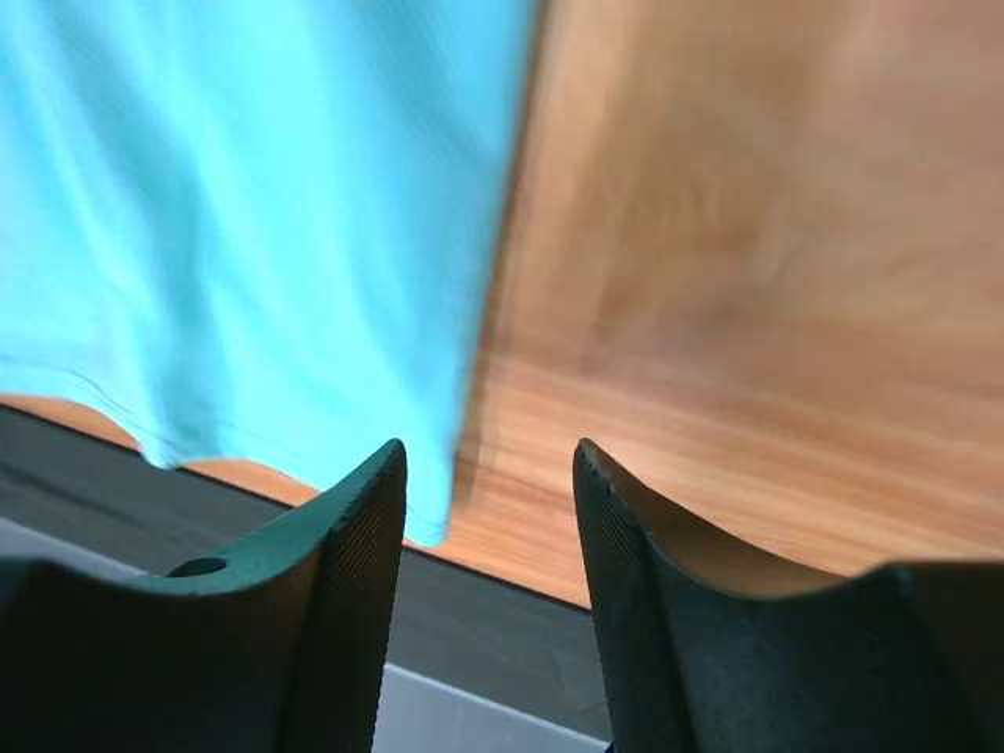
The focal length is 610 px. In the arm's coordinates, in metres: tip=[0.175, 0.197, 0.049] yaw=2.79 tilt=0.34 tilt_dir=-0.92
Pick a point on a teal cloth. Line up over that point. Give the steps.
Teal cloth: at (253, 189)
Spot straight below the gripper: (525, 370)
Gap right in the image ≈ -0.073 m
Gap up in the image ≈ 0.048 m
Image right, in the arm's axes = (cos(yaw), sin(yaw)) = (cos(2.79), sin(2.79)) = (-0.939, 0.344)
Image up, in the arm's axes = (-sin(yaw), cos(yaw)) = (-0.344, -0.939)
Move = gap right × image right + gap up × image up = -0.073 × (-0.939, 0.344) + 0.048 × (-0.344, -0.939) = (0.052, -0.070) m
Goal = tip + move = (0.175, 0.197) + (0.052, -0.070) = (0.227, 0.127) m
Distance to move = √(0.052² + (-0.070)²) = 0.087 m
Lined up to begin with (within 0.02 m)? 0.087 ≥ 0.02, so no
